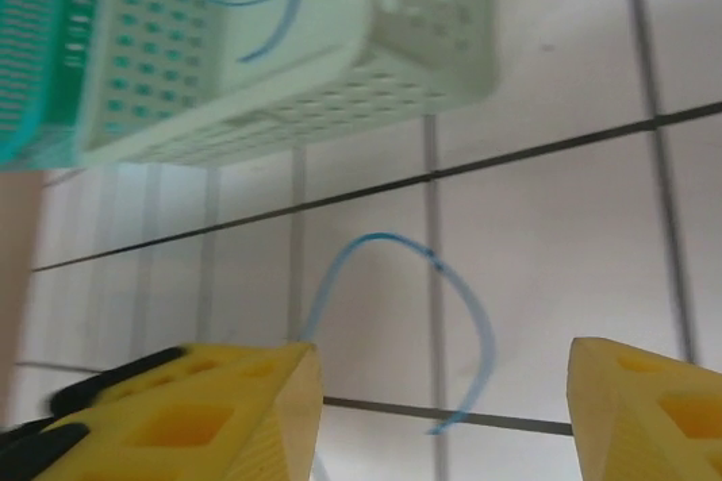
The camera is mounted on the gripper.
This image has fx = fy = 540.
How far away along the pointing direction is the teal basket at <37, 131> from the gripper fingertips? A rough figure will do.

approx. 233 mm

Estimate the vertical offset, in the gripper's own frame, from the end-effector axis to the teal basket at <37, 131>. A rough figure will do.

down 51 mm

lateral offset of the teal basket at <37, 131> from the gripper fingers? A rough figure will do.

left 246 mm

